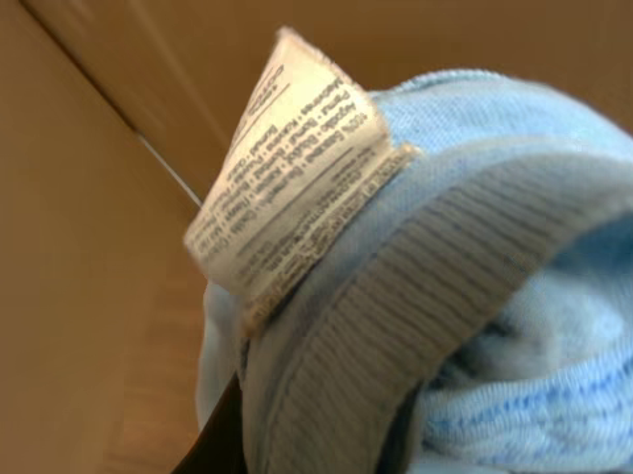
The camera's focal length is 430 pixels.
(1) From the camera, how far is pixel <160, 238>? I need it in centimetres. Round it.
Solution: ~49 cm
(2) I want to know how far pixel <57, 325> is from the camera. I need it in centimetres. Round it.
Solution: ~36 cm
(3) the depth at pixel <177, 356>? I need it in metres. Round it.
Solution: ~0.45 m
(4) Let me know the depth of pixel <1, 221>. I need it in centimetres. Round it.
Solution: ~30 cm
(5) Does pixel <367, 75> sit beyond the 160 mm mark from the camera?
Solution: yep
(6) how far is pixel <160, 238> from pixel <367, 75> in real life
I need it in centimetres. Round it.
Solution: ~31 cm
